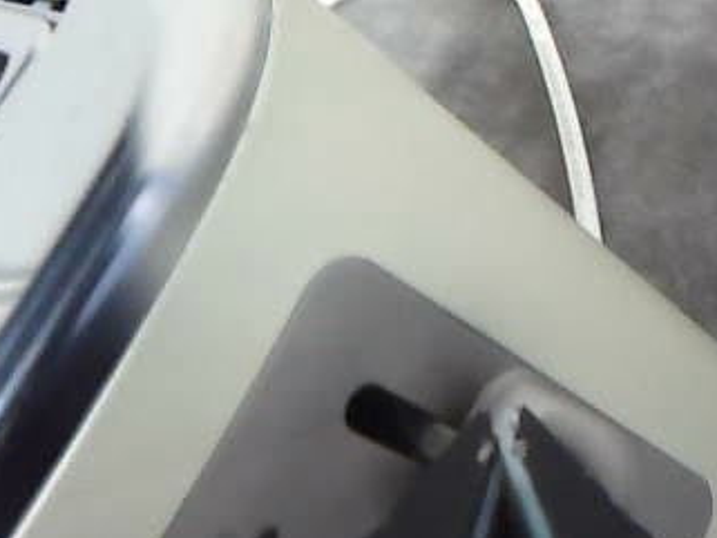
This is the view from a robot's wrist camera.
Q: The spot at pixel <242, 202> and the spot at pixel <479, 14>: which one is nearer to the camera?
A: spot at pixel <242, 202>
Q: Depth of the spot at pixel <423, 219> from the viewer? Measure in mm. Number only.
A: 141
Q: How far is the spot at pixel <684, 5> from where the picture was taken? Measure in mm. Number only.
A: 325
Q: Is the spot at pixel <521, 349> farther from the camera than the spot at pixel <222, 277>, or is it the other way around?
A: spot at pixel <521, 349>
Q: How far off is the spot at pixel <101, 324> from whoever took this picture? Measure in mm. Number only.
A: 117
